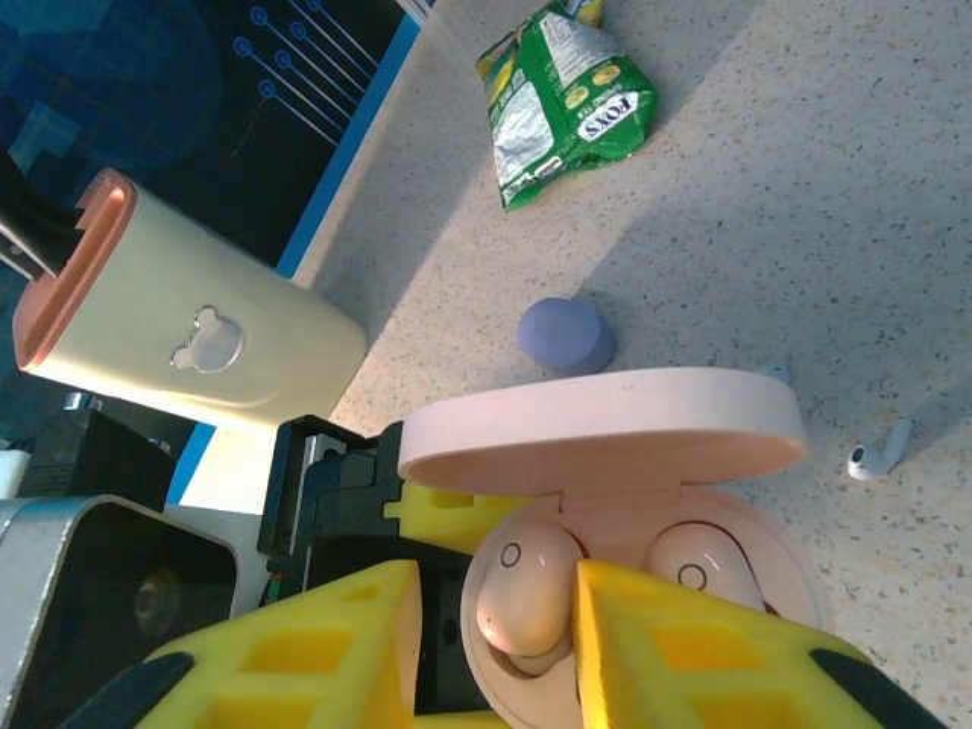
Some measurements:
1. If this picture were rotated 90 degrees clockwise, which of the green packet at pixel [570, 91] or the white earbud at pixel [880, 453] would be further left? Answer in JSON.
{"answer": "the white earbud"}
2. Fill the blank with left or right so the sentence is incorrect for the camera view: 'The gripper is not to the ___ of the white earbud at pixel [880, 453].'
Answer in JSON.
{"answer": "left"}
